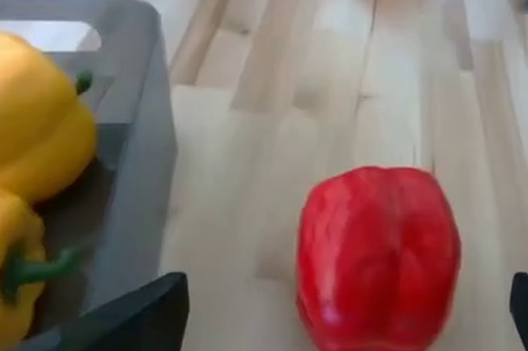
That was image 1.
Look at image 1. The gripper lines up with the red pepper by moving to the right.
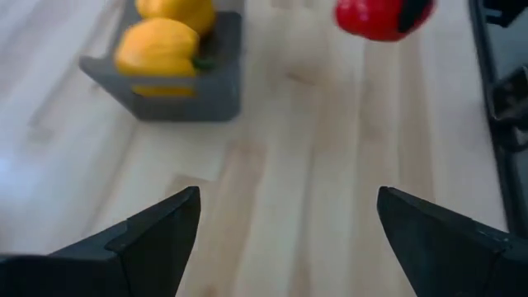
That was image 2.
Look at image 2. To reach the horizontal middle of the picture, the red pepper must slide left.
